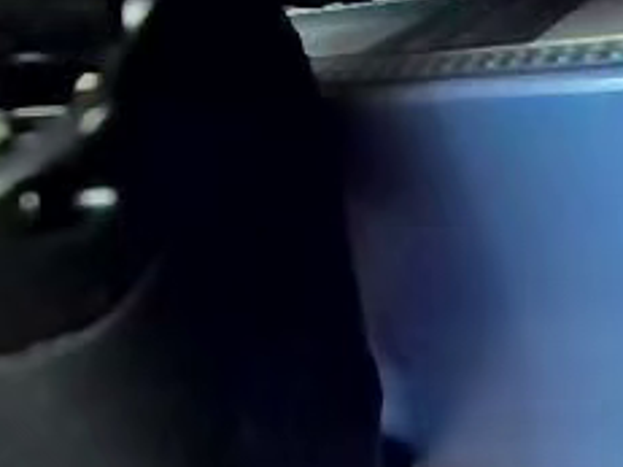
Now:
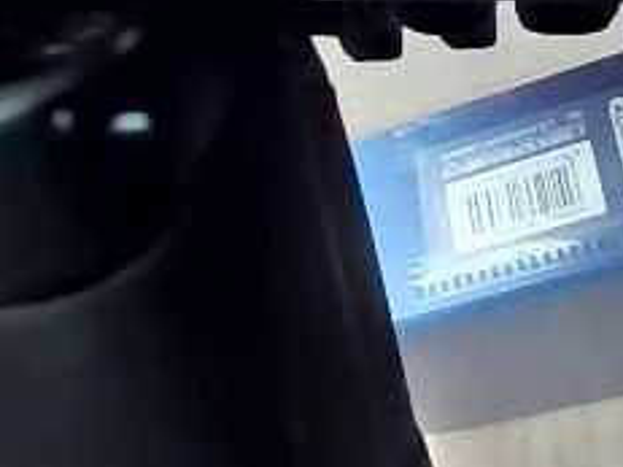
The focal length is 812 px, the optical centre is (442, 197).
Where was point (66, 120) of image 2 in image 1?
on the gripper
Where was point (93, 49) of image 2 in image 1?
on the gripper
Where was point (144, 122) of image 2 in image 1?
on the gripper
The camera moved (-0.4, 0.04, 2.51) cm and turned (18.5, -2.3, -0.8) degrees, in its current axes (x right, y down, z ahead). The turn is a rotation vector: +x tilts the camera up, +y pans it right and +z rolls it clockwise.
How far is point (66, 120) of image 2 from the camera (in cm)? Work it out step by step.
In image 1: it moves with the camera, so can't triangulate
Depth ≈ 4.7 cm
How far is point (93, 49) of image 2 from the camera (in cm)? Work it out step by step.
In image 1: it moves with the camera, so can't triangulate
Depth ≈ 4.9 cm
